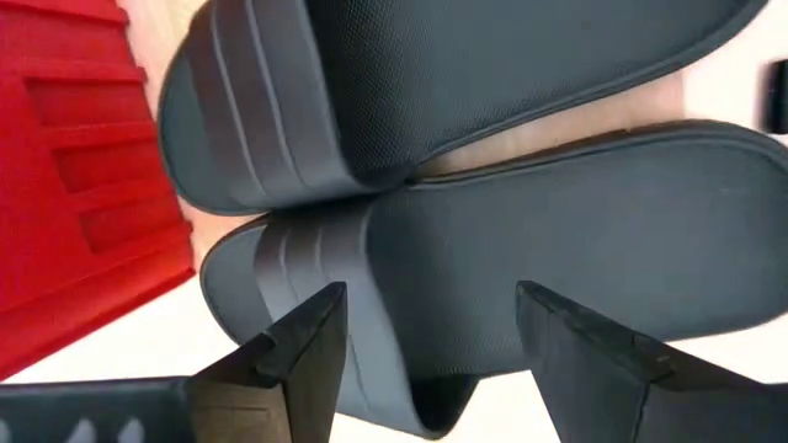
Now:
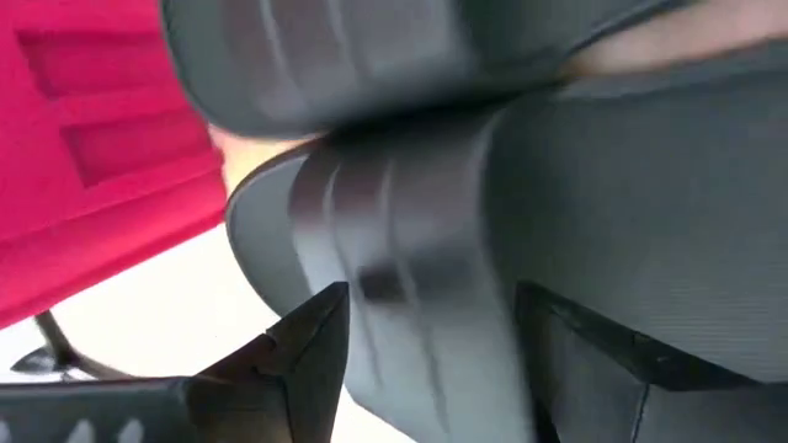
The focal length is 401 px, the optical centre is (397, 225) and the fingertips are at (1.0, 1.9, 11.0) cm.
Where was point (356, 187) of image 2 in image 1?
[299, 245]
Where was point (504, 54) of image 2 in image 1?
[374, 172]
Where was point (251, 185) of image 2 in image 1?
[223, 246]
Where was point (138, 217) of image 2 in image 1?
[129, 276]
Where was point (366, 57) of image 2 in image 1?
[301, 171]
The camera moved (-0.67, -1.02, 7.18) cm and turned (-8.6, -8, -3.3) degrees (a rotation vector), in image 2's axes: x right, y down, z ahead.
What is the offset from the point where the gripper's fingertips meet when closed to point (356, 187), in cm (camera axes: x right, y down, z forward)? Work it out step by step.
Same point in image 1: (299, 245)
Lens distortion: small
Corrected for the turn = (299, 245) rotated by (8.6, 8, 3.3) degrees = (357, 181)
Disparity in y = 181 - 187 = -6 px, too small to triangulate
Depth by eye: about 10.9 cm
Right of the camera = (x - centre x) * depth / focal length = (356 - 397) * 10.9 / 401 = -1.1 cm
Down from the camera = (y - centre y) * depth / focal length = (187 - 225) * 10.9 / 401 = -1.0 cm
From the fingertips = (right, down, depth) - fingertips = (-1.1, -1.0, 10.9) - (1.0, 1.9, 11.0) = (-2.1, -2.9, -0.1) cm
If I closed now, would that point be between the fingertips? no
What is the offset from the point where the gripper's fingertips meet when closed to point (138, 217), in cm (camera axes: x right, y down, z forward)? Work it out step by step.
Same point in image 1: (129, 276)
Lens distortion: small
Corrected for the turn = (129, 276) rotated by (8.6, 8, 3.3) degrees = (204, 201)
Disparity in x = 204 - 138 = 66 px
Pixels from centre = 204 - 397 = -193 px
Depth = (focal length * move right - pixels from centre * move ahead) / disparity = (401 * (-0.67) - (-193) * 7.18) / 66 = (-268.67 - (-1385.74)) / 66 = 1117.07 / 66 = 16.9 cm
Right of the camera = (x - centre x) * depth / focal length = (138 - 397) * 16.9 / 401 = -10.9 cm
Down from the camera = (y - centre y) * depth / focal length = (217 - 225) * 16.9 / 401 = -0.3 cm
From the fingertips = (right, down, depth) - fingertips = (-10.9, -0.3, 16.9) - (1.0, 1.9, 11.0) = (-11.9, -2.2, 5.9) cm
If I closed now, would that point be between the fingertips? no
